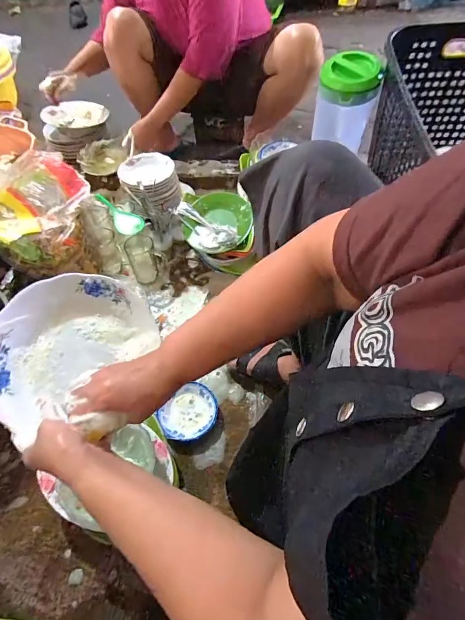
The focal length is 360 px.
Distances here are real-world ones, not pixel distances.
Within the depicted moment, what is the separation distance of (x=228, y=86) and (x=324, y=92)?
36.7 centimetres

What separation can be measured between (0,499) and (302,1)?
2.759 m

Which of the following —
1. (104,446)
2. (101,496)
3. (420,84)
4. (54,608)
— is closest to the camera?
(101,496)

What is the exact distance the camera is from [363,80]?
893 mm

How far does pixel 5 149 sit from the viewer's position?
104.6 cm

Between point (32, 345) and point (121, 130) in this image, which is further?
point (121, 130)

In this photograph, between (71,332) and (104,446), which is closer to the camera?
(104,446)

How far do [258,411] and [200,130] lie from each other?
3.599ft

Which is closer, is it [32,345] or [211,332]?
[211,332]

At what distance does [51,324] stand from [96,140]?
3.101 ft

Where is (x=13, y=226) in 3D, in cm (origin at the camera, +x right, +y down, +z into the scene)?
(-52.3, -20.0, 81.2)

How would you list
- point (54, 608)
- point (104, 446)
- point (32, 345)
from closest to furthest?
1. point (104, 446)
2. point (32, 345)
3. point (54, 608)

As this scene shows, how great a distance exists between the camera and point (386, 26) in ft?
6.862

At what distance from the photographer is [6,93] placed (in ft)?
4.964

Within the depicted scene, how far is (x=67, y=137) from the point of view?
1.152 meters

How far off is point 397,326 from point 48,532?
0.697 m

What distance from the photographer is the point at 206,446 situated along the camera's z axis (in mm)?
706

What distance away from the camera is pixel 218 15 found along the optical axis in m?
0.994

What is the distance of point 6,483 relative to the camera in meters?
0.661

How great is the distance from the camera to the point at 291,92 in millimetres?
1061

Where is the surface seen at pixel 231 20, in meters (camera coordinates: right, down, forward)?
(-0.005, -0.842, 1.017)

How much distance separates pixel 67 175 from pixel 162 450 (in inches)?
26.76

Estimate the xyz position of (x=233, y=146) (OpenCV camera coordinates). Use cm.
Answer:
(-0.1, -65.0, 139.8)
